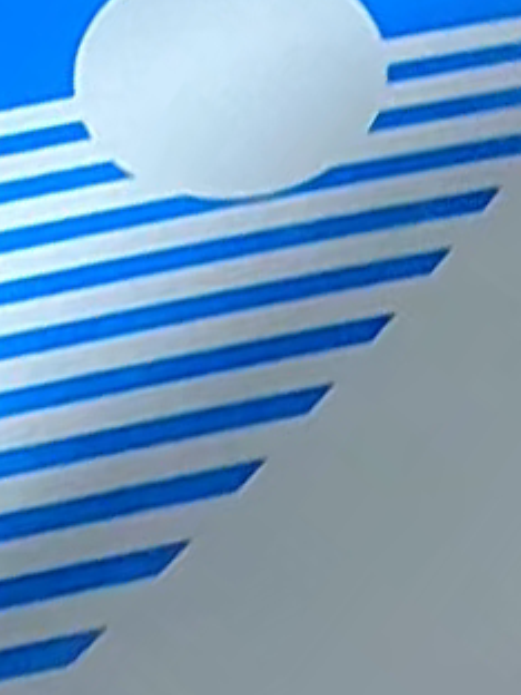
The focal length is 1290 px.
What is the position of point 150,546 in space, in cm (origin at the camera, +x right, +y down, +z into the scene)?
(-1.8, 3.2, 20.7)

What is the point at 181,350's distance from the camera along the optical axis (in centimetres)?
22.4

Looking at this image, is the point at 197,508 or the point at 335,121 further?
the point at 335,121

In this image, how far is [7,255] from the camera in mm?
234

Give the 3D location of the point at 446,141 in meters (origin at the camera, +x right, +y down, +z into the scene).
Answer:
(0.035, -0.039, 0.243)

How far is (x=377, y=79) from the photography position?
0.250 metres

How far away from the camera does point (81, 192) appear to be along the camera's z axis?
23.9 centimetres

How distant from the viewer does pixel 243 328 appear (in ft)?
0.738

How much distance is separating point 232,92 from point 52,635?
0.357ft

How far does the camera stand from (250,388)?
0.718ft

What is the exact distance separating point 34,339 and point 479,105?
0.096m

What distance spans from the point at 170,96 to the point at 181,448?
0.074 metres

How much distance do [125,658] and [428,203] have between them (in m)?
0.097

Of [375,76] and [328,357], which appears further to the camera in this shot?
[375,76]

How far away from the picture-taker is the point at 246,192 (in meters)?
0.239

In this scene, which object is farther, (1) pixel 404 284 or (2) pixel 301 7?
(2) pixel 301 7

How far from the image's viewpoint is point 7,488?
213mm

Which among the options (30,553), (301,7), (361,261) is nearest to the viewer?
(30,553)

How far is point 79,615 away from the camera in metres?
0.201

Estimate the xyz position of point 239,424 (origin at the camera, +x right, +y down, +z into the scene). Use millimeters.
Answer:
(-4, 13, 215)

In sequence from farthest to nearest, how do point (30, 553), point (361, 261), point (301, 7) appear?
point (301, 7) → point (361, 261) → point (30, 553)

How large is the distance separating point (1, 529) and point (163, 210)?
66 mm
